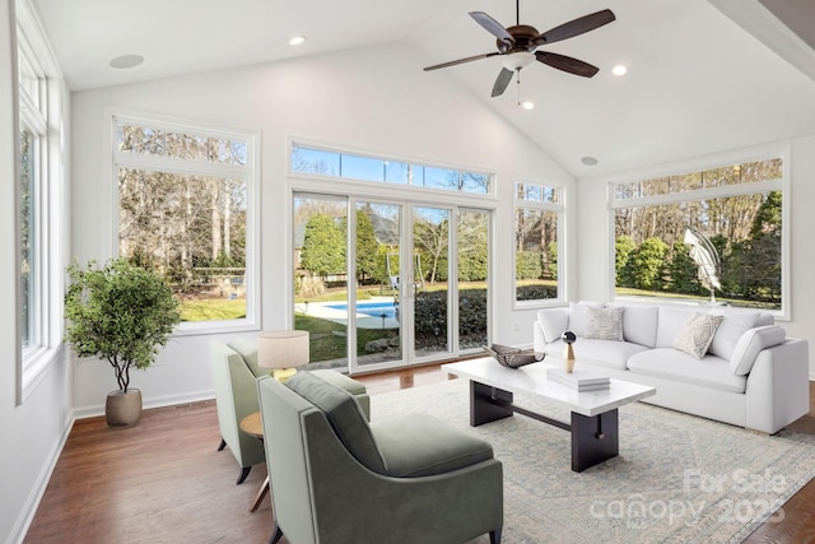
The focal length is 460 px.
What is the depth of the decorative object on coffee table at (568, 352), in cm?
341.3
